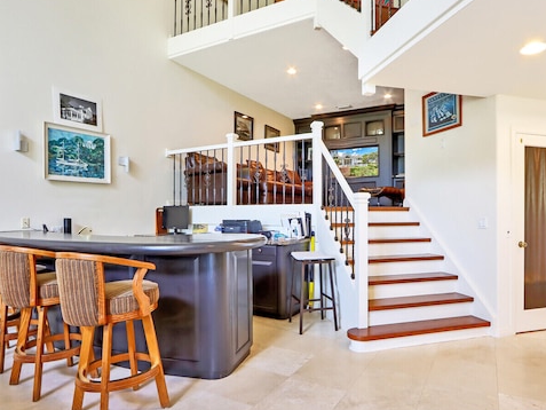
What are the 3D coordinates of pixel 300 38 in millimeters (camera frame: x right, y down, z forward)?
(394, -2309, 4824)

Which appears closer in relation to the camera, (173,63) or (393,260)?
(393,260)

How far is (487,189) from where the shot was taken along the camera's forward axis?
3379 millimetres

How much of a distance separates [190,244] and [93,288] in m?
0.53

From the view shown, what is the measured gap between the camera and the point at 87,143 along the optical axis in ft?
14.9

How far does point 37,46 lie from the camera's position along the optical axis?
4.08 meters

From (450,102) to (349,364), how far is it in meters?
3.03

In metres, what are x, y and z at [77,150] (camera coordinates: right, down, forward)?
(-2.32, -0.65, 4.41)

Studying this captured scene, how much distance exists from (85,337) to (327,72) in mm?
5210

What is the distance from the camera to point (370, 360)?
276 cm

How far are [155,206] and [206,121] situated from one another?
1875 mm

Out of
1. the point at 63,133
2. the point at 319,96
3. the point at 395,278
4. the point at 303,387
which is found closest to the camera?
the point at 303,387

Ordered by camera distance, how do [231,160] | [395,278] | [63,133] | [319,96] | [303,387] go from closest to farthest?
[303,387] → [395,278] → [63,133] → [231,160] → [319,96]

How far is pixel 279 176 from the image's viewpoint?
6242 mm

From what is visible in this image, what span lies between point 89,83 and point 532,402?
538 cm

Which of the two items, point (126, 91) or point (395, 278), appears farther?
point (126, 91)

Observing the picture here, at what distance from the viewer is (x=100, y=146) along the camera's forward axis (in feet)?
15.3

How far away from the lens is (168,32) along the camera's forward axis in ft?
18.5

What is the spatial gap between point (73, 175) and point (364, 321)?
12.1ft

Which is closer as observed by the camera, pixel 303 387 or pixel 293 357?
pixel 303 387

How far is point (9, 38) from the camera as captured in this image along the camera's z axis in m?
3.86

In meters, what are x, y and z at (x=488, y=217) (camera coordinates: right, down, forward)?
(2.18, 0.12, 3.36)

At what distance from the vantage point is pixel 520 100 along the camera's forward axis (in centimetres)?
335
